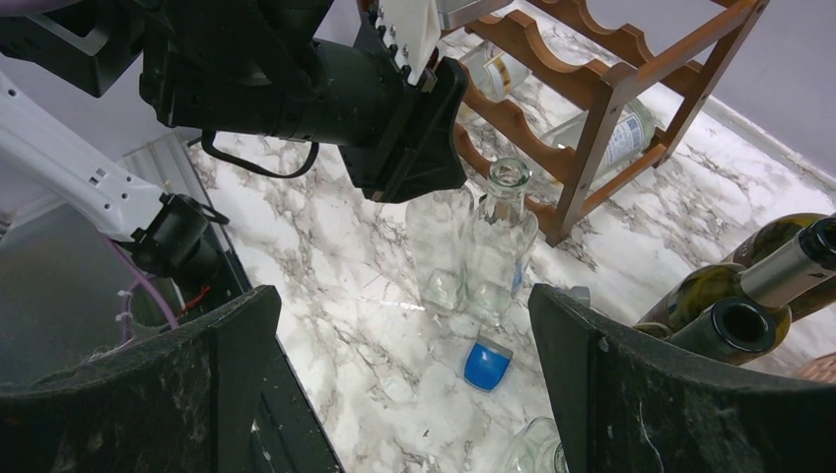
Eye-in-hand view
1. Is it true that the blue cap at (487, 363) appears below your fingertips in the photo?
Yes.
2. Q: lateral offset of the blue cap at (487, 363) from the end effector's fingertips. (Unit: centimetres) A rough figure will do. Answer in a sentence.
The TCP must translate sideways to align with the blue cap at (487, 363), by 8 centimetres to the right.
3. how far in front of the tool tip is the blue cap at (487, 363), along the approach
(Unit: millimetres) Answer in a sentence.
The remaining forward travel before the fingers are even with the blue cap at (487, 363) is 117 millimetres.
